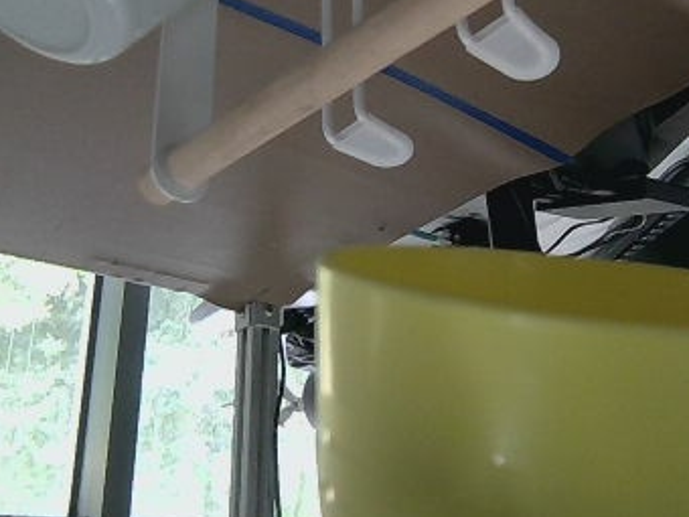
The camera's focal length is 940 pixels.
Estimate the distance from the camera to the point at 49,240.
772mm

Which is at less depth: the point at 584,457 or the point at 531,268?
The point at 584,457

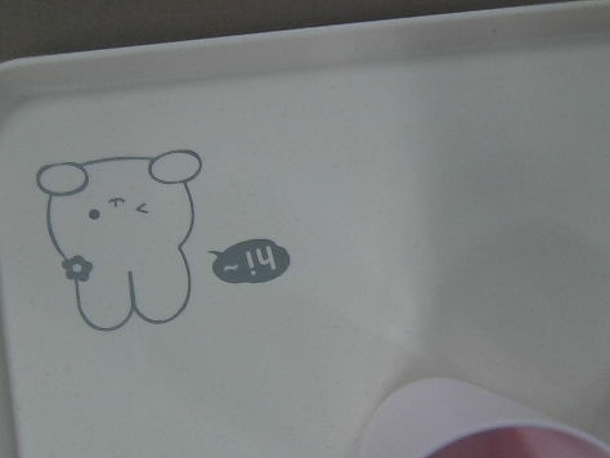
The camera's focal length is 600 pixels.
Estimate the distance from the camera to the point at 501,236.
223mm

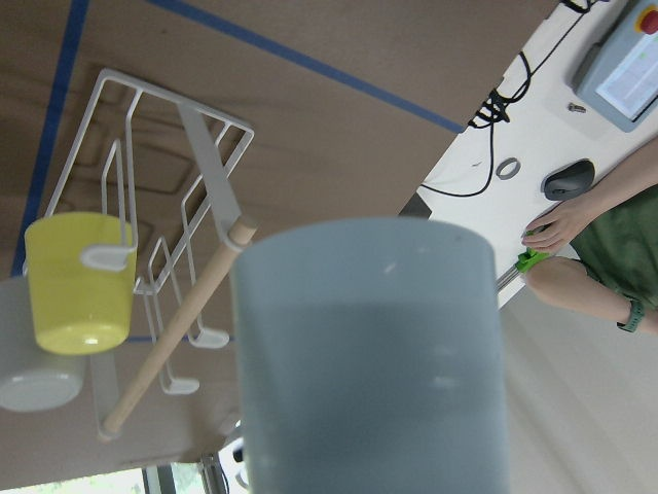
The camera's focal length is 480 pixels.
Estimate the distance from the camera to the point at 318,22.
390mm

